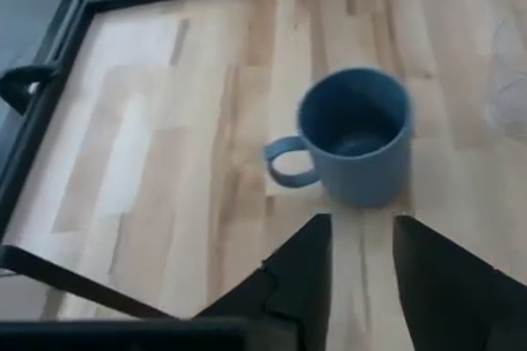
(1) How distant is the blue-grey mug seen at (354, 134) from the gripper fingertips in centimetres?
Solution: 28.6
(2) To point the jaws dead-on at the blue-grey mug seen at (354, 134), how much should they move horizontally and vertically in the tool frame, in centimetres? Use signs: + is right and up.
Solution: (1.6, -5.8)
